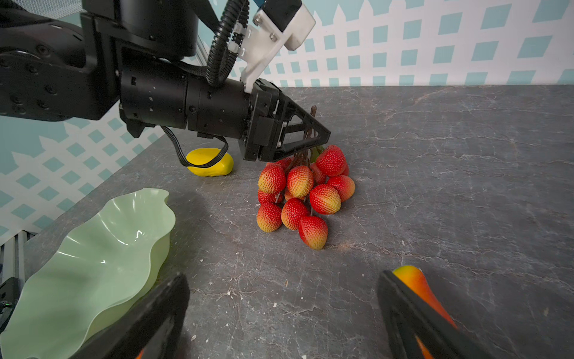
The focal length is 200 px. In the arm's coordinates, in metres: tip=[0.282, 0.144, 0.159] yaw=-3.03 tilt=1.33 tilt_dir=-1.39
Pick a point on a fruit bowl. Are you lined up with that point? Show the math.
Fruit bowl: pixel (100, 272)
Where the gripper would land if it went straight down: (326, 350)
Gap right in the image ≈ -0.354 m
Gap up in the image ≈ 0.114 m
Image right, in the arm's axes = (cos(yaw), sin(yaw)) = (cos(-3.03), sin(-3.03)) = (-0.994, -0.111)
Image up, in the arm's axes = (-sin(yaw), cos(yaw)) = (0.111, -0.994)
Move = gap right * image right + gap up * image up = -0.354 * (-0.994, -0.111) + 0.114 * (0.111, -0.994) = (0.365, -0.074) m
Goal = tip + move = (0.282, 0.144) + (0.365, -0.074) = (0.647, 0.070) m
Length of the move = sqrt(0.365^2 + (-0.074)^2) = 0.372 m
Lined up (within 0.02 m)? 0.372 >= 0.02, so no
